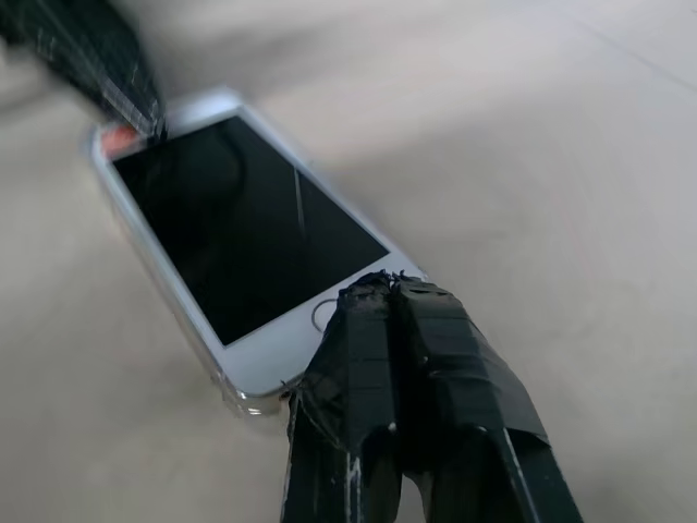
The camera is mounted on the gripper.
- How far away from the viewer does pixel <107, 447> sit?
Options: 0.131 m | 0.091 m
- 0.091 m
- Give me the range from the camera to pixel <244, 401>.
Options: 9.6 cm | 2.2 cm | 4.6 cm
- 9.6 cm
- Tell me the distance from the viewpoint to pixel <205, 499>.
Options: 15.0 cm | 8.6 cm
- 8.6 cm
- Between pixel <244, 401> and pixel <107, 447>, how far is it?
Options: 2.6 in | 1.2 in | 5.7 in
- 1.2 in
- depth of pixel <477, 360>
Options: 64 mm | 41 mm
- 64 mm
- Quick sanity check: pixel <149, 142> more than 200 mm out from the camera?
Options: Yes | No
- No
